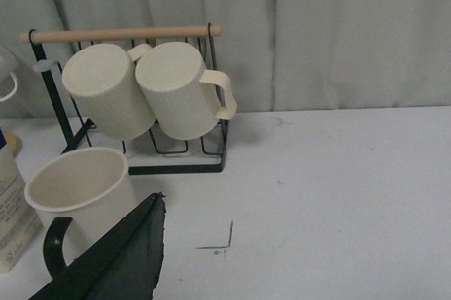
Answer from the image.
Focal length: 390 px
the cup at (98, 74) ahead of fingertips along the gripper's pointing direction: 300 millimeters
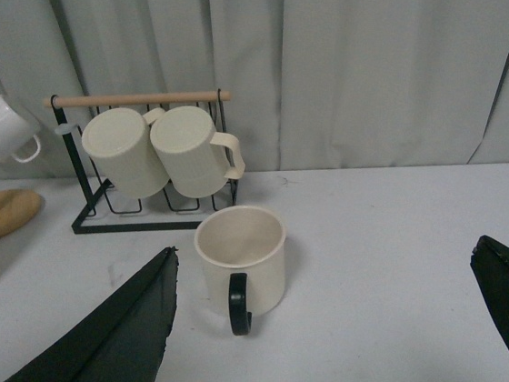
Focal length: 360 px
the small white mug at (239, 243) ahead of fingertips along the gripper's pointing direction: 257 millimeters
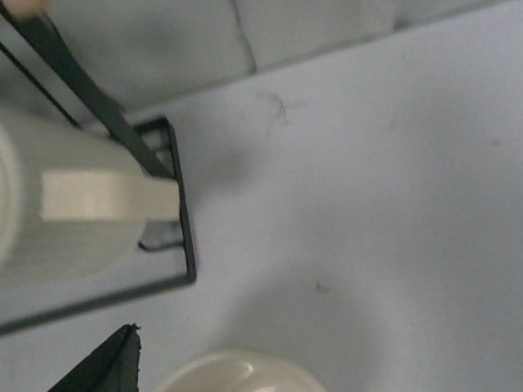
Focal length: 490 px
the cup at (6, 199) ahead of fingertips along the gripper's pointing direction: 71 millimeters
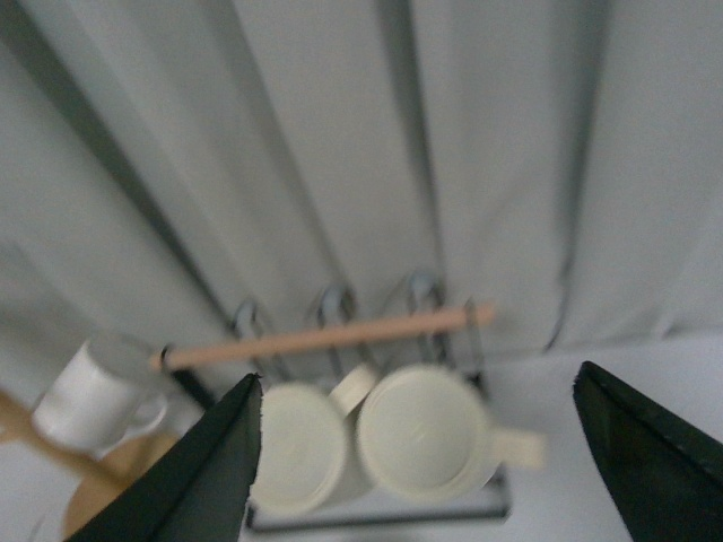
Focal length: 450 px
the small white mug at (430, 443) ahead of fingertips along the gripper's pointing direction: 81 millimeters
